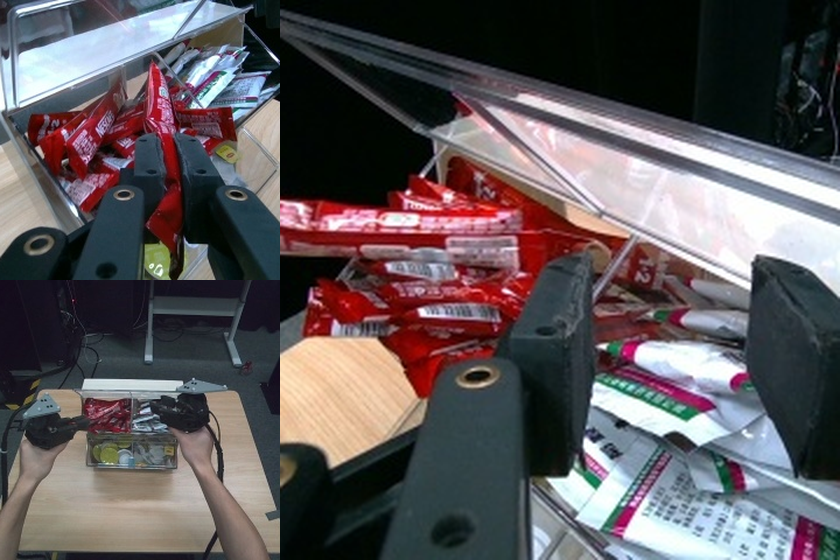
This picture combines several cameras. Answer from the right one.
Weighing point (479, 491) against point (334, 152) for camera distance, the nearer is point (479, 491).
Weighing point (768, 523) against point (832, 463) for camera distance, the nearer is point (832, 463).
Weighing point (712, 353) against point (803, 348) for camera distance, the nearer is point (803, 348).
